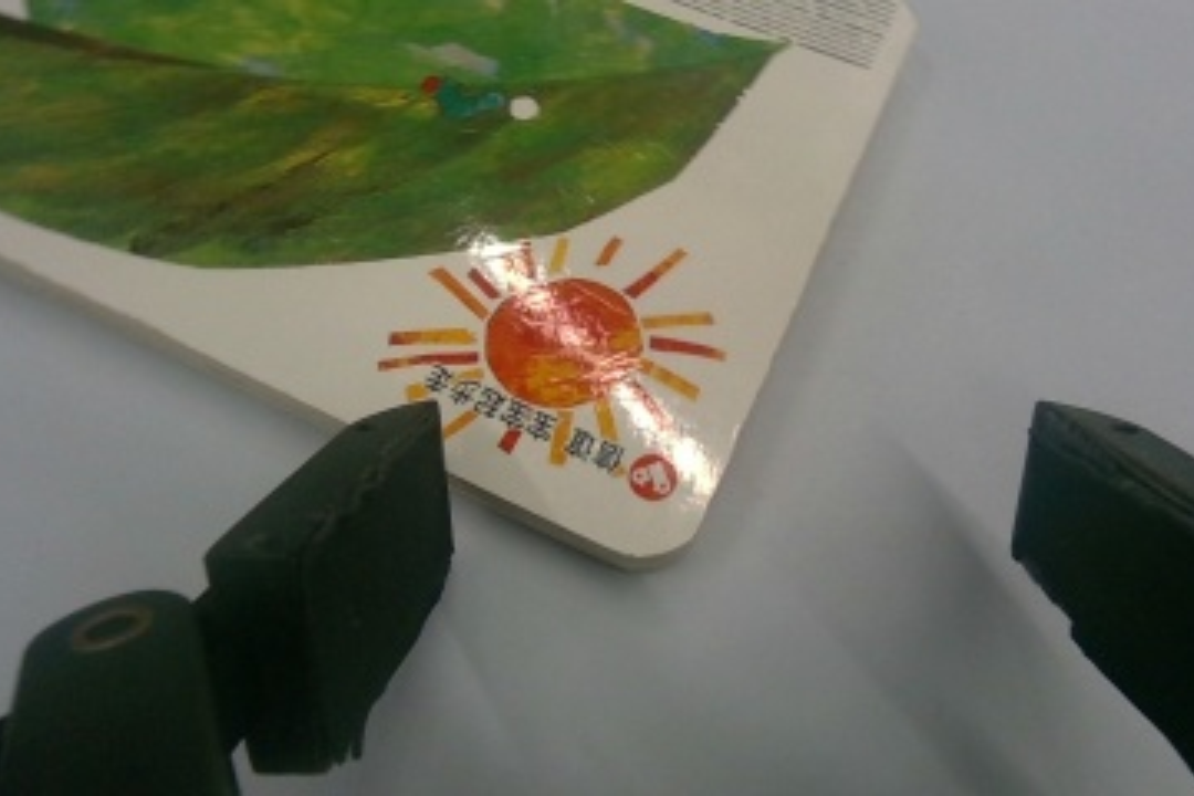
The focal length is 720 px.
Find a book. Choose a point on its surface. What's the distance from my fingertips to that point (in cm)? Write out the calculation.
Where the fingertips would meet: pixel (725, 439), depth ≈ 11.2 cm
Book: pixel (472, 207), depth ≈ 12.1 cm
Ahead = object depth - fingertip depth = 12.1 - 11.2 = 0.9 cm
Right of the fingertips ≈ -4.2 cm
Down from the fingertips ≈ -3.8 cm
Distance = sqrt(ahead^2 + right^2 + down^2) = sqrt(0.9^2 + (-4.2)^2 + (-3.8)^2) = 5.7 cm
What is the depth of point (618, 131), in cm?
13.0
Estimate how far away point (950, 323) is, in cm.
12.7
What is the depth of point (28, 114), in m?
0.121
